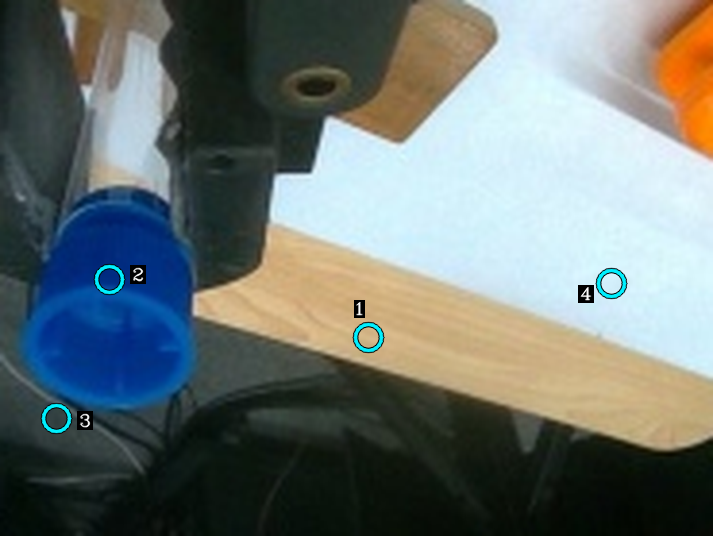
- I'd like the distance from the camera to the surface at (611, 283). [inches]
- The camera is 16.4 inches from the surface at (611, 283).
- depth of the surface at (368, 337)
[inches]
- Approximately 18.2 inches.
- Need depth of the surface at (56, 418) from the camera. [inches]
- It's about 65.1 inches away.
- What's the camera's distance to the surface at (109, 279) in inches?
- Somewhere near 2.4 inches.
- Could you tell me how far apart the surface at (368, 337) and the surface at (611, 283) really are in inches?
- Just about 4.9 inches.
